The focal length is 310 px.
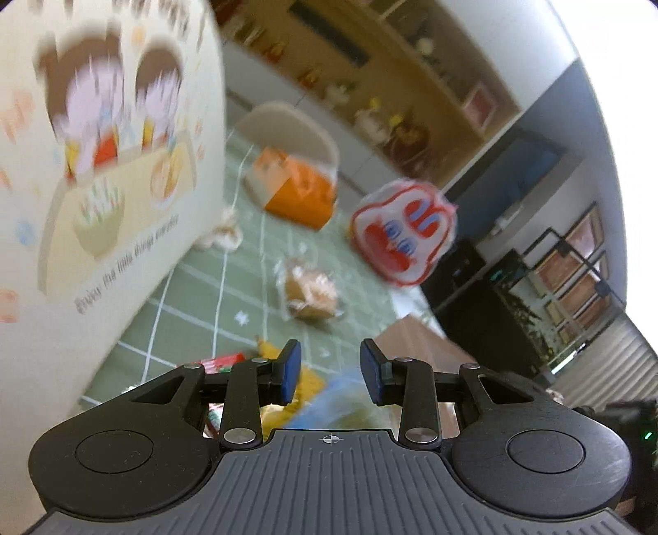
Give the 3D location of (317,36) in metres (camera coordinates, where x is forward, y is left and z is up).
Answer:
(1.202, 0.060, 1.164)

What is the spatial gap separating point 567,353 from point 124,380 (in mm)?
2542

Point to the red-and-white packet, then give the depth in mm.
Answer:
(405, 232), 618 mm

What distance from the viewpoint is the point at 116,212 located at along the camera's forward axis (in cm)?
12.9

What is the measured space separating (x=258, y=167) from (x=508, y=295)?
90.90 inches

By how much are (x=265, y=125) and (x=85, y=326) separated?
1016mm

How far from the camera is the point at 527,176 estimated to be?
2379 mm

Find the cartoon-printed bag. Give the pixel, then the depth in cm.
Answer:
(103,156), 10.7 cm

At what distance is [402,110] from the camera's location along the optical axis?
1480 millimetres

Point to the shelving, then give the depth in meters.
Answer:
(435, 78), 1.172 meters

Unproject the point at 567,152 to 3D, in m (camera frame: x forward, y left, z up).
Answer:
(1.992, -2.143, 1.062)

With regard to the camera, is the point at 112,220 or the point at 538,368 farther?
the point at 538,368

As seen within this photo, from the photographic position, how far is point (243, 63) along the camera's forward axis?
1033 millimetres

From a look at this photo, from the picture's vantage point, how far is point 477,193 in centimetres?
283.2

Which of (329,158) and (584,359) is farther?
(584,359)

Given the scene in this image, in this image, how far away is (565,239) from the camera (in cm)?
204.8

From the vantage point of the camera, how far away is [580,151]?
187.5 centimetres

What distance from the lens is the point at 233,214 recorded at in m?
0.376

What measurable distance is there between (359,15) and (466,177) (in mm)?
2410

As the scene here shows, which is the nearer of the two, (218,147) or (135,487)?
(135,487)
